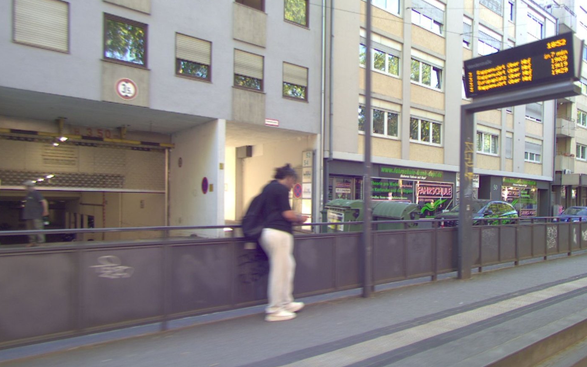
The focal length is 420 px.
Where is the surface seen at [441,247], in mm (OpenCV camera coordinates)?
(2391, 993, 6545)

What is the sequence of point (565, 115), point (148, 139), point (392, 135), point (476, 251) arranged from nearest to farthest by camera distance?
point (476, 251)
point (148, 139)
point (392, 135)
point (565, 115)

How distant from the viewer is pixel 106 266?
3707 millimetres

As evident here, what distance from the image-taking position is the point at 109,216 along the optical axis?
1039 inches

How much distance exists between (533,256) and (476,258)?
277 centimetres

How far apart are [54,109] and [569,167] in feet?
106

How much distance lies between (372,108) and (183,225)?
2796 millimetres

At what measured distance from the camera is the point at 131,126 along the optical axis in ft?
54.5

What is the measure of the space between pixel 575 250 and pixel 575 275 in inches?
189

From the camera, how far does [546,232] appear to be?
887 cm

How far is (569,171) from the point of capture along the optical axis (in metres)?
29.4

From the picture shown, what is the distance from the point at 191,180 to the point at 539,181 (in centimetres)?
2448

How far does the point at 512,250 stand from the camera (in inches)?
315

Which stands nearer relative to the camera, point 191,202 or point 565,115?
point 191,202

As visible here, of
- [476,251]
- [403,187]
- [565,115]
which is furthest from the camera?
[565,115]

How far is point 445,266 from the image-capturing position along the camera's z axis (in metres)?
6.63

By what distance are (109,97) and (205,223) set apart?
31.1ft

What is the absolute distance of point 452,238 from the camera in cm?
675

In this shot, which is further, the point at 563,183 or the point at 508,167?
the point at 563,183

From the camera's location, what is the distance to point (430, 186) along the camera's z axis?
2091cm

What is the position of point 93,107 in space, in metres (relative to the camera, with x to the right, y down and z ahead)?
(-5.97, -2.19, 13.26)

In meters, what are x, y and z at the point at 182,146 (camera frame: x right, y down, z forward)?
(-4.29, -1.36, 16.84)

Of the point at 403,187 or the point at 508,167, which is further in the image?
the point at 508,167
